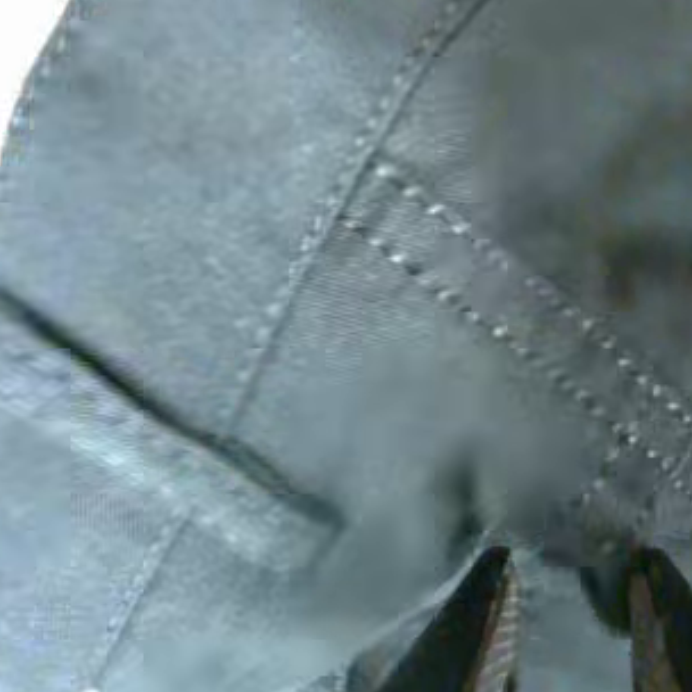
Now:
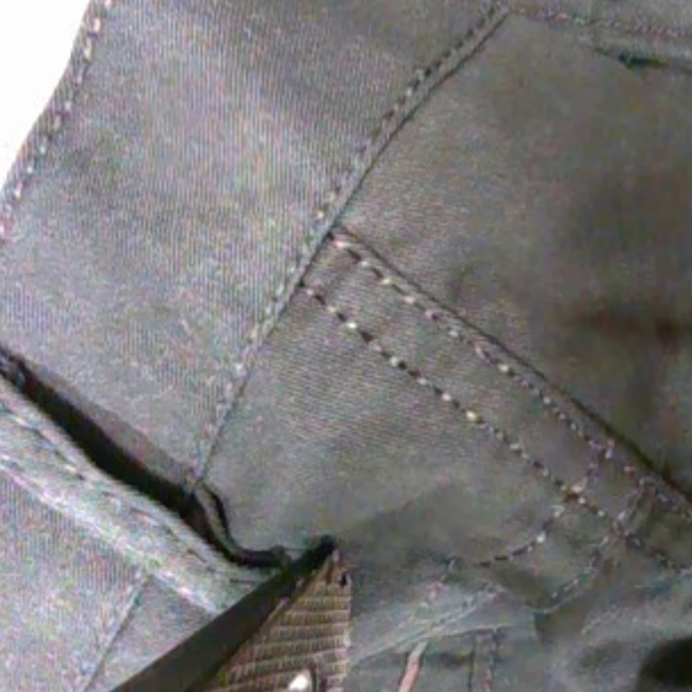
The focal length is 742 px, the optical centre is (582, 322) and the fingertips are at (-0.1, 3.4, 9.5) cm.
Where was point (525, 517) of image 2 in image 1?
[580, 460]
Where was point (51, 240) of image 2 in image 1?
[62, 172]
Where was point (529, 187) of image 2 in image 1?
[573, 114]
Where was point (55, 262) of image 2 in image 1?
[68, 197]
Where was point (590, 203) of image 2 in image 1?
[634, 132]
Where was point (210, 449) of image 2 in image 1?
[243, 397]
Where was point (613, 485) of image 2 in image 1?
[661, 427]
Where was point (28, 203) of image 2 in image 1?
[34, 133]
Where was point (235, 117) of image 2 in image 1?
[264, 34]
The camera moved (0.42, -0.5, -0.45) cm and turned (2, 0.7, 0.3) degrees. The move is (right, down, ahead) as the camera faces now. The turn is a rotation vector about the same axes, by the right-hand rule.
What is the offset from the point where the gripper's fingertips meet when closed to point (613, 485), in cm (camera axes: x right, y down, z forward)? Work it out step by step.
Match in image 1: (661, 427)
Lens distortion: small
Corrected for the turn = (661, 427) rotated by (-2, -0.7, -0.3) degrees = (653, 453)
Parallax in x = 653 - 613 = 40 px
Pixels from centre = 653 - 582 = 71 px
Depth = (focal length × move right - pixels from centre × move ahead) / parallax = (742 × 0.42 - 71 × (-0.45)) / 40 = (311.64 - (-31.95)) / 40 = 343.59 / 40 = 8.6 cm
Right of the camera = (x - centre x) × depth / focal length = (613 - 582) × 8.6 / 742 = 0.4 cm
Down from the camera = (y - centre y) × depth / focal length = (485 - 322) × 8.6 / 742 = 1.9 cm
From the fingertips = (right, down, depth) - fingertips = (0.4, 1.9, 8.6) - (-0.1, 3.4, 9.5) = (0.5, -1.5, -0.9) cm
Would the fingertips close on that exact spot? maybe
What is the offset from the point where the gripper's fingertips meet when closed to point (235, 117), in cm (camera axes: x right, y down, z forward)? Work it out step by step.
Match in image 1: (264, 34)
Lens distortion: small
Corrected for the turn = (264, 34) rotated by (-2, -0.7, -0.3) degrees = (256, 64)
Parallax in y = 64 - 117 = -53 px
Pixels from centre = 64 - 322 = -258 px
Depth = (focal length × move down - pixels from centre × move ahead) / parallax = (742 × (-0.5) - (-258) × (-0.45)) / (-53) = (-371 - 116.1) / (-53) = -487.1 / (-53) = 9.2 cm
Right of the camera = (x - centre x) × depth / focal length = (235 - 582) × 9.2 / 742 = -4.3 cm
Down from the camera = (y - centre y) × depth / focal length = (117 - 322) × 9.2 / 742 = -2.5 cm
From the fingertips = (right, down, depth) - fingertips = (-4.3, -2.5, 9.2) - (-0.1, 3.4, 9.5) = (-4.2, -5.9, -0.3) cm
Would the fingertips close on that exact spot? no
